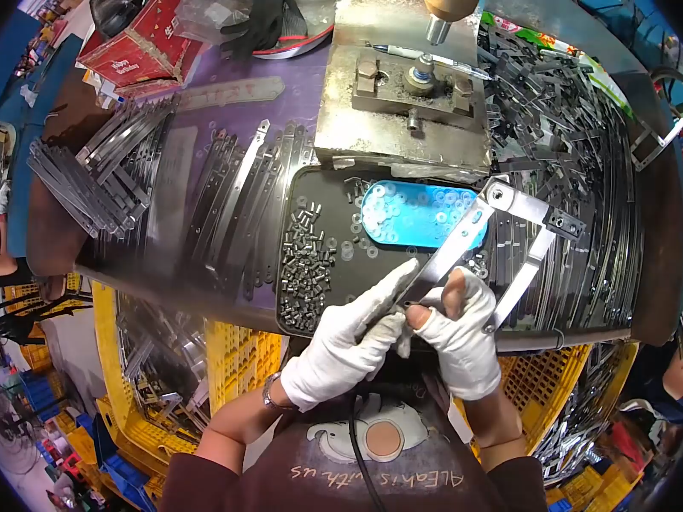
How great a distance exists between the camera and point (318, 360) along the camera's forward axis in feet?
0.677

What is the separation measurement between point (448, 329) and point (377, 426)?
0.150m

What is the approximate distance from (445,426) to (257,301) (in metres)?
0.321

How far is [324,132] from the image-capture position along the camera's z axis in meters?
0.231

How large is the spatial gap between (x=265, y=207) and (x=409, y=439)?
1.139 feet

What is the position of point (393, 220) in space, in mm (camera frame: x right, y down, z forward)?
(59, -40, 290)

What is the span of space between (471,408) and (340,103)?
37.5 cm

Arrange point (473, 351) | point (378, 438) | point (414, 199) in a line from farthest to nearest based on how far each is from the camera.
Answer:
point (414, 199), point (378, 438), point (473, 351)

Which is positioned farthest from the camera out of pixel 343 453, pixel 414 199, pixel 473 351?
pixel 414 199

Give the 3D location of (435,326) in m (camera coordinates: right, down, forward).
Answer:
(0.070, 0.053, 0.183)

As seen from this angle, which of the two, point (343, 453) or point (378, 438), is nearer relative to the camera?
point (343, 453)

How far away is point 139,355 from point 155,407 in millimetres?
254

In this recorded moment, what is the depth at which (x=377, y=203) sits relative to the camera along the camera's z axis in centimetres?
28.8

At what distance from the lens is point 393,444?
0.216 metres

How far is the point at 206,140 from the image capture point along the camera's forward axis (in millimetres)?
364

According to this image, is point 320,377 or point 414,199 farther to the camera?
point 414,199

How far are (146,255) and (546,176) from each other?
2.401 feet

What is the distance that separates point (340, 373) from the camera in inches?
7.82

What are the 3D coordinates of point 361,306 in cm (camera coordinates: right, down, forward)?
(1.5, 3.9, 19.7)

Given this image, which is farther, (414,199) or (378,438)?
(414,199)

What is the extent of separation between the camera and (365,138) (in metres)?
0.229

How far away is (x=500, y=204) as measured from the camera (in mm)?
135

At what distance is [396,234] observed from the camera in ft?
0.954
